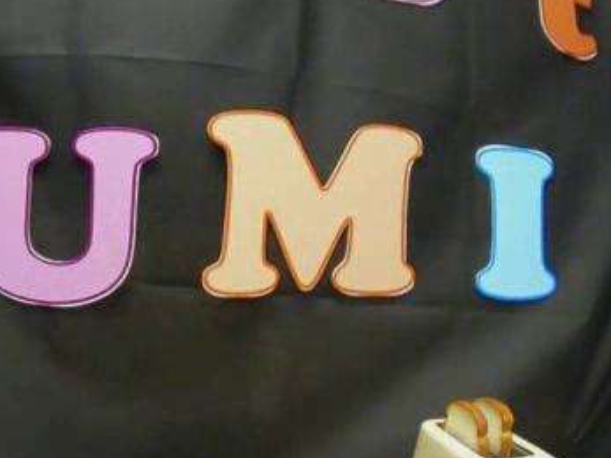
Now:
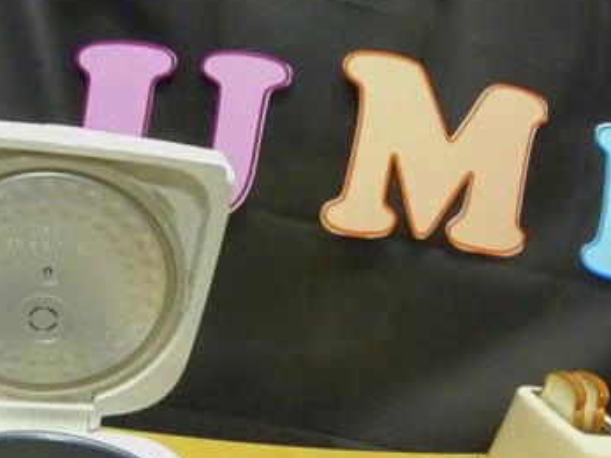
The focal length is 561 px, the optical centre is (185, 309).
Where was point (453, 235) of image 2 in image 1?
[339, 282]
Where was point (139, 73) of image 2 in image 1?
[17, 158]
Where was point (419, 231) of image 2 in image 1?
[304, 283]
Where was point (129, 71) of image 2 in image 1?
[7, 157]
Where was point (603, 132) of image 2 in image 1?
[483, 156]
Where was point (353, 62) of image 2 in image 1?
[217, 124]
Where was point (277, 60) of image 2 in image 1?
[144, 132]
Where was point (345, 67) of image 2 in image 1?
[211, 130]
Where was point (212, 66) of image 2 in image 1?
[83, 144]
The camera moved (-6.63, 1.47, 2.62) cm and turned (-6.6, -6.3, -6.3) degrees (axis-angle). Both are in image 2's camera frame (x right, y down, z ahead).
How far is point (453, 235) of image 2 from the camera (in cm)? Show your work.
In image 1: (339, 282)
Lens distortion: too large to triangulate
Depth by eye ≈ 75.0 cm
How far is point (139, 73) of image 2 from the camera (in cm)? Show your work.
In image 1: (17, 158)
Lens distortion: too large to triangulate
Depth by eye ≈ 70.9 cm
